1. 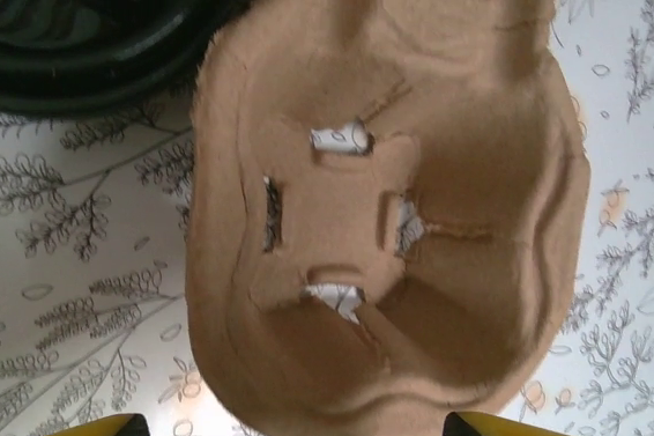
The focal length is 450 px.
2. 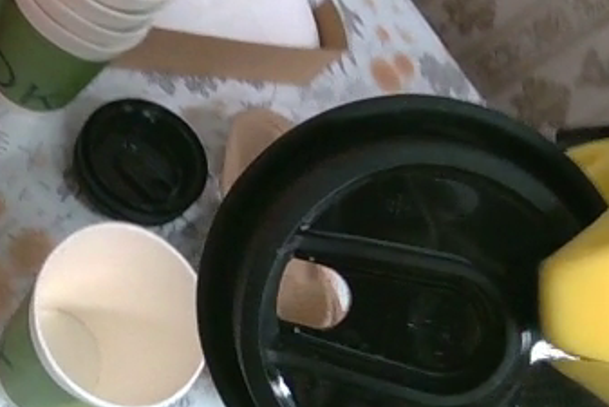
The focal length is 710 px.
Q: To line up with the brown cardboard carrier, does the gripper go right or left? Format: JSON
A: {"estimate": "left"}
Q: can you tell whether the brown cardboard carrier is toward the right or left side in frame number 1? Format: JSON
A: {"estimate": "right"}
